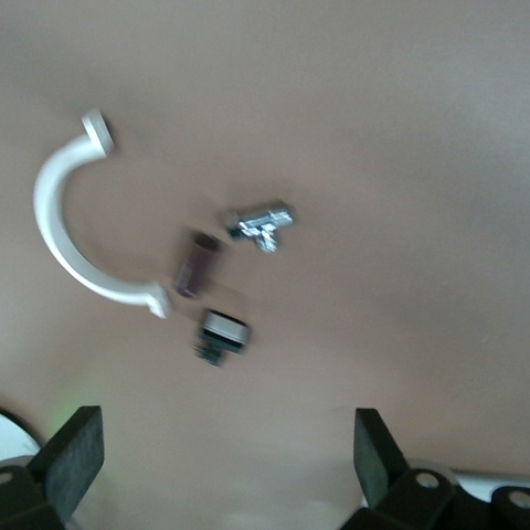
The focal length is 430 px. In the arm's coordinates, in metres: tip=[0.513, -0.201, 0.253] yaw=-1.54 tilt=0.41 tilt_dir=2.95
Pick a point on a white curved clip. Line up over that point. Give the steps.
White curved clip: pixel (54, 229)
Going straight down, the gripper lands at: (269, 205)
Error right in the picture ≈ -0.210 m
Error up in the picture ≈ -0.025 m
Picture right, in the arm's axes = (cos(yaw), sin(yaw)) = (cos(-1.54), sin(-1.54)) = (0.031, -1.000)
Picture up, in the arm's axes = (-sin(yaw), cos(yaw)) = (1.000, 0.031)
Move = error right × picture right + error up × picture up = -0.210 × (0.031, -1.000) + (-0.025) × (1.000, 0.031) = (-0.032, 0.209) m
Target = tip + move = (0.513, -0.201) + (-0.032, 0.209) = (0.481, 0.008) m
Length of the move = √((-0.032)² + 0.209²) = 0.211 m
Lined up to begin with (within 0.02 m)? 0.211 ≥ 0.02, so no
